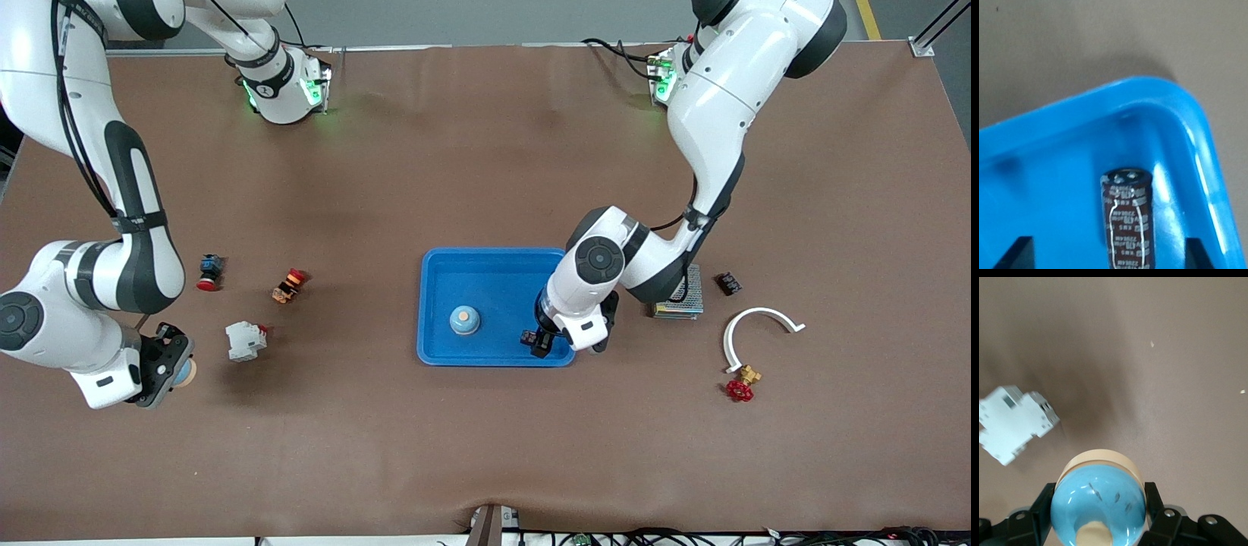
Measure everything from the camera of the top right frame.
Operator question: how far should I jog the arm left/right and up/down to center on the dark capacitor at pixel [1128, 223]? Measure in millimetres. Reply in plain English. 10 mm to the right and 16 mm up to line up with the dark capacitor at pixel [1128, 223].
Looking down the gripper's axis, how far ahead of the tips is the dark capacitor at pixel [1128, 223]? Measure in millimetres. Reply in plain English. 11 mm.
